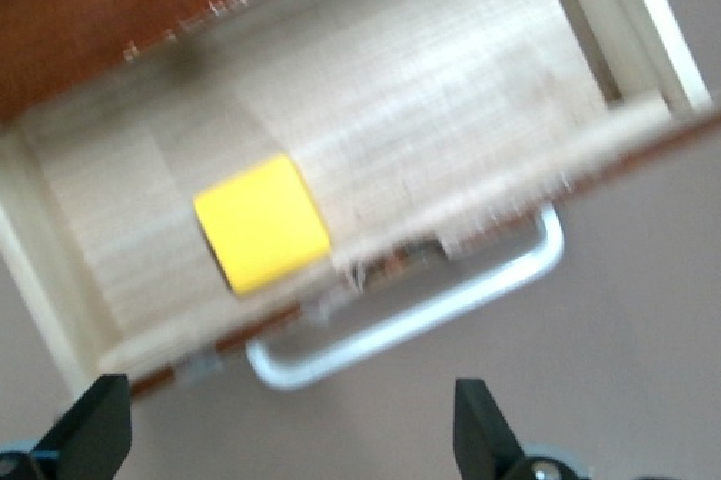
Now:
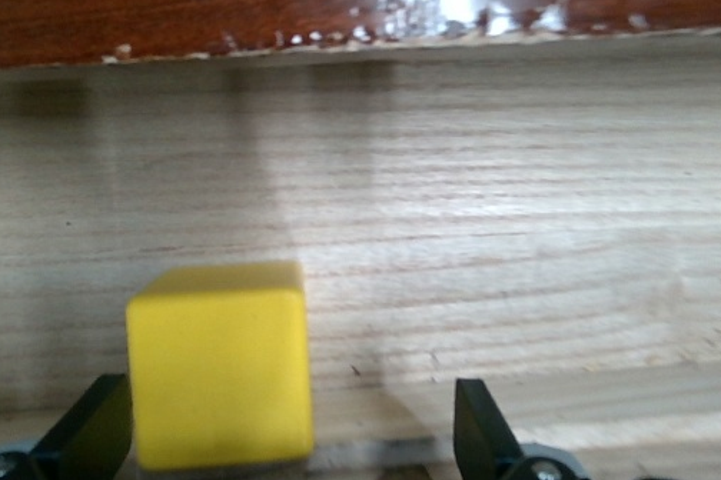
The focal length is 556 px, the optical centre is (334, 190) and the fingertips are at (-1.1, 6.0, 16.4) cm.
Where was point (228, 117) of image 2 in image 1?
[211, 89]
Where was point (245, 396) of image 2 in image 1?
[280, 233]
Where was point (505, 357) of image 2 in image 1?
[453, 169]
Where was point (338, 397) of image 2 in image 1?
[351, 234]
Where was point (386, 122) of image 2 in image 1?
[311, 50]
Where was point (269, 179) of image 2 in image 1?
[254, 116]
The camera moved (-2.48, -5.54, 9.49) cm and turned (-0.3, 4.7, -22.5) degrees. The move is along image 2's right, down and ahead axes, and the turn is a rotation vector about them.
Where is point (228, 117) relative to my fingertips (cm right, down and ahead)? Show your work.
Same point in image 1: (211, 89)
Lens distortion: small
Corrected for the turn = (211, 89) rotated by (0.3, -4.7, 22.5) degrees = (213, 35)
Disparity in y = 35 - 117 = -82 px
Pixels from centre = 35 - 190 = -155 px
Depth = (focal length · move down - pixels from centre · move ahead) / disparity = (556 · (-5.54) - (-155) · 9.49) / (-82) = (-3080.24 - (-1470.95)) / (-82) = -1609.29 / (-82) = 19.6 cm
Right of the camera = (x - centre x) · depth / focal length = (228 - 334) · 19.6 / 556 = -3.7 cm
Down from the camera = (y - centre y) · depth / focal length = (117 - 190) · 19.6 / 556 = -2.6 cm
From the fingertips = (right, down, depth) - fingertips = (-3.7, -2.6, 19.6) - (-1.1, 6.0, 16.4) = (-2.6, -8.6, 3.2) cm
Between the fingers? no
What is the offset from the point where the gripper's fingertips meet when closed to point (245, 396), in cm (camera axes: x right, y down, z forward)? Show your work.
Same point in image 1: (280, 233)
Lens distortion: small
Corrected for the turn = (280, 233) rotated by (0.3, -4.7, 22.5) degrees = (223, 198)
Disparity in y = 198 - 396 = -198 px
Pixels from centre = 198 - 190 = 8 px
Depth = (focal length · move down - pixels from centre · move ahead) / disparity = (556 · (-5.54) - 8 · 9.49) / (-198) = (-3080.24 - 75.92) / (-198) = -3156.16 / (-198) = 15.9 cm
Right of the camera = (x - centre x) · depth / focal length = (245 - 334) · 15.9 / 556 = -2.5 cm
Down from the camera = (y - centre y) · depth / focal length = (396 - 190) · 15.9 / 556 = 5.9 cm
From the fingertips = (right, down, depth) - fingertips = (-2.5, 5.9, 15.9) - (-1.1, 6.0, 16.4) = (-1.4, -0.1, -0.5) cm
Between the fingers? yes
